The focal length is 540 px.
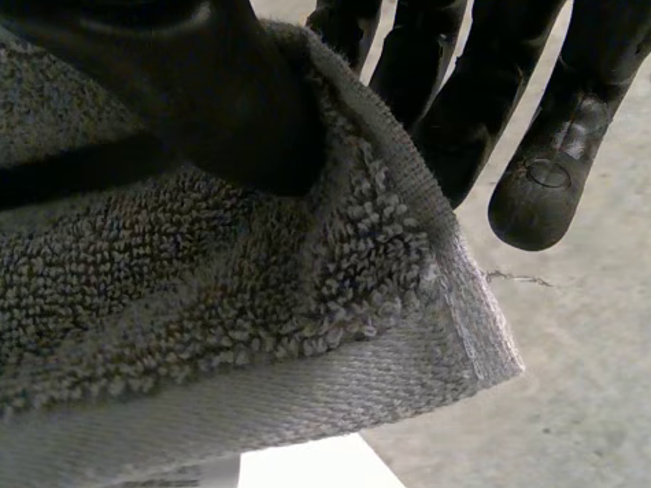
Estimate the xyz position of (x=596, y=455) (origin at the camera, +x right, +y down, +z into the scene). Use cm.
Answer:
(36.7, 28.7, 70.2)

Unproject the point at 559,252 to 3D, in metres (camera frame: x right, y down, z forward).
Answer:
(0.304, 0.012, 0.682)

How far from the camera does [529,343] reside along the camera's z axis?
0.705m

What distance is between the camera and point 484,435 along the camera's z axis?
0.734m

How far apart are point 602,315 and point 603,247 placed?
0.296 feet

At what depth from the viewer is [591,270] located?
2.217 feet

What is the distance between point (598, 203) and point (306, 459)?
1.572 ft

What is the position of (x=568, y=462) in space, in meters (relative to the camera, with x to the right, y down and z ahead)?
(0.332, 0.299, 0.712)

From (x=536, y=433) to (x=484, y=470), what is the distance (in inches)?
3.58

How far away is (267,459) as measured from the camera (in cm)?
57.4

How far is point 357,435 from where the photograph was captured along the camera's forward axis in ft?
2.542

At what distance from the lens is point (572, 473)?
71.3cm

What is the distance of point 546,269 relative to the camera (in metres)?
0.688

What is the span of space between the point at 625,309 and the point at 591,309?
42 mm

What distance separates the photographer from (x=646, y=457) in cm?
68.8

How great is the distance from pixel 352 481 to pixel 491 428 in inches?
8.18

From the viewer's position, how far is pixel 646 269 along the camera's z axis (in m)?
0.660

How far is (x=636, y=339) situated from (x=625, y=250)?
118 millimetres
